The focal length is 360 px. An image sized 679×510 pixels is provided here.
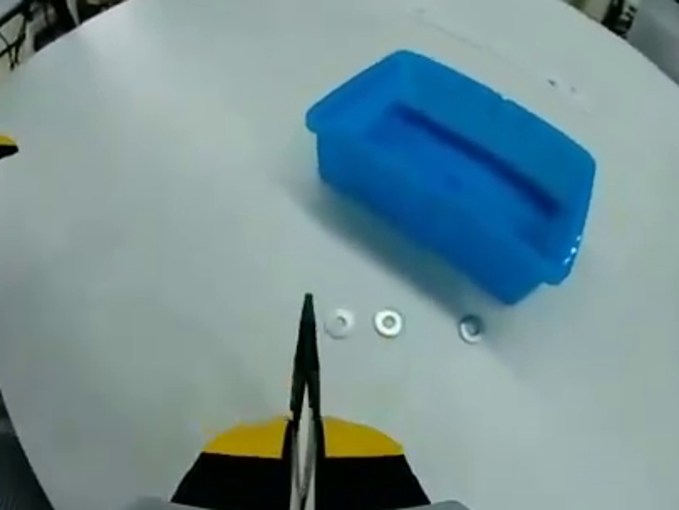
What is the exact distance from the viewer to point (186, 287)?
190 millimetres

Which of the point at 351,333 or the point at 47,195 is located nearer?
the point at 351,333

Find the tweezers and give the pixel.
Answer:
[305,363]

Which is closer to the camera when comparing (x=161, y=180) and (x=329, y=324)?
(x=329, y=324)

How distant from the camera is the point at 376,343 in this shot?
18.2 cm

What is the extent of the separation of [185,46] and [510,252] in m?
0.388

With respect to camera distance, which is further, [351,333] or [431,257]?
[431,257]

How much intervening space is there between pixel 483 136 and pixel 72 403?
327 millimetres

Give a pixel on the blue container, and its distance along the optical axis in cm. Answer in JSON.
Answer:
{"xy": [456, 178], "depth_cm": 23.7}

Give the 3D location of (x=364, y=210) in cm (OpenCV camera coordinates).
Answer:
(1.6, -2.8, 22.2)

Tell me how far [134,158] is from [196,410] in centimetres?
19.7

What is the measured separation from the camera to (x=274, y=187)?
0.227 metres

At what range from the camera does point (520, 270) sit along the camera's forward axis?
166 millimetres

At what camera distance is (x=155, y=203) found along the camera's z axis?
0.713 feet

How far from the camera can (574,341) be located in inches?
7.27

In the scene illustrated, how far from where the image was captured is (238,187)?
22.7cm

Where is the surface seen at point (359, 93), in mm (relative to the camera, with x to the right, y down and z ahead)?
(15, -108, 219)

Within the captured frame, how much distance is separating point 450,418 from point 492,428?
0.026 metres

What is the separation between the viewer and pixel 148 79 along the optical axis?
0.963 ft

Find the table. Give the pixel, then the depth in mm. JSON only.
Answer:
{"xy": [146, 155], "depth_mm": 240}
